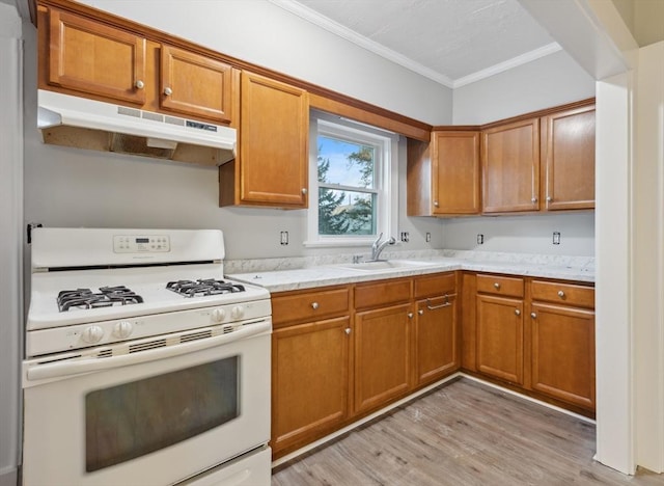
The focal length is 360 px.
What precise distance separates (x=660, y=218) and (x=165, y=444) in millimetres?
2505

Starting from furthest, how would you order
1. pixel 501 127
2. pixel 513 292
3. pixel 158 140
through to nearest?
1. pixel 501 127
2. pixel 513 292
3. pixel 158 140

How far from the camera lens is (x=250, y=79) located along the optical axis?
6.68ft

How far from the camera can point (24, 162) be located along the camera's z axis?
165 centimetres

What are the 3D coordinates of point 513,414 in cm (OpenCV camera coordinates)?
(120, 114, 238)

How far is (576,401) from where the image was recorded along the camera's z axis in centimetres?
232

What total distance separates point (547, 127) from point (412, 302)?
175cm

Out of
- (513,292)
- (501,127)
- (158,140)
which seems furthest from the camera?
(501,127)

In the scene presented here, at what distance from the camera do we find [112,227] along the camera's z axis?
1.85m

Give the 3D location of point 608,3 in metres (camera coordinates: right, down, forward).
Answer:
(1.28, -1.11, 1.66)

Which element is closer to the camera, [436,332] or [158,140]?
[158,140]

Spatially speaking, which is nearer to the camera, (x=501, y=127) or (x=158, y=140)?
(x=158, y=140)

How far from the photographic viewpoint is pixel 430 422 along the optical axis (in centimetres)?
229

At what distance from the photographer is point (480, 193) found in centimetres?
326

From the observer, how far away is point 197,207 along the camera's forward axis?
2131mm

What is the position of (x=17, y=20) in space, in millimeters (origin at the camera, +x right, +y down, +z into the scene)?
(-1411, -997, 1604)

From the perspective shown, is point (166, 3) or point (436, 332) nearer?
point (166, 3)

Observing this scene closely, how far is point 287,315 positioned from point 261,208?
2.70 ft

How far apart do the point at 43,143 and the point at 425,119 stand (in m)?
2.95

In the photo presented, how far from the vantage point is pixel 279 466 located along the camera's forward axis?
73.2 inches

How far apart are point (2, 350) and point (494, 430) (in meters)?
2.61

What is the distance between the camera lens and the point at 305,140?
2277 millimetres

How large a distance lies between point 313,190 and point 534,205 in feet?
5.80
